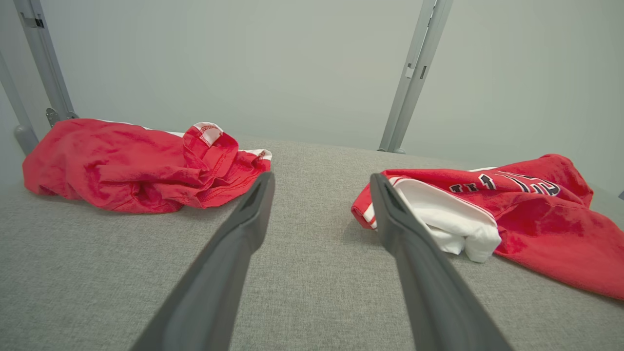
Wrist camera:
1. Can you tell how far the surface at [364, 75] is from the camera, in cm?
65.4 cm
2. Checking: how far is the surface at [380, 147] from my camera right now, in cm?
77.0 cm
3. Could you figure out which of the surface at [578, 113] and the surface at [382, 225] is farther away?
the surface at [578, 113]
